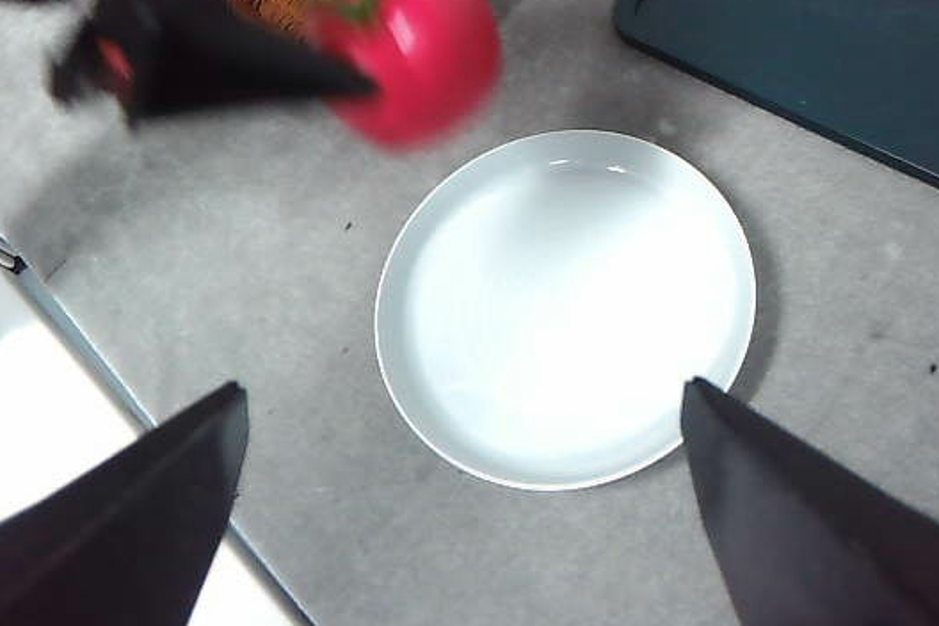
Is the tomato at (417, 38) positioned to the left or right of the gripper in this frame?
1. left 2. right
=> 1. left
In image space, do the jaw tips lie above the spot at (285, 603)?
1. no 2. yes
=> 2. yes
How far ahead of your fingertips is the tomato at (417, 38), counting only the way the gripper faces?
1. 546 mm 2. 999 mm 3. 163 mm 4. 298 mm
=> 3. 163 mm
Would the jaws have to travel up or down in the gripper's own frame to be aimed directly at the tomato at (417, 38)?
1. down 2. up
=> 2. up
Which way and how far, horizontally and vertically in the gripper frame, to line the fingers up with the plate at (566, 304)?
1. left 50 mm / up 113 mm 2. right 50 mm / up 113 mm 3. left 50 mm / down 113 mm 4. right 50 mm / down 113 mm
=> 4. right 50 mm / down 113 mm
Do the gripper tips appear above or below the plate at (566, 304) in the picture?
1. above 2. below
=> 2. below
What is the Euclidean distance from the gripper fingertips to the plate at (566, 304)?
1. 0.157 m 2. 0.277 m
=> 2. 0.277 m
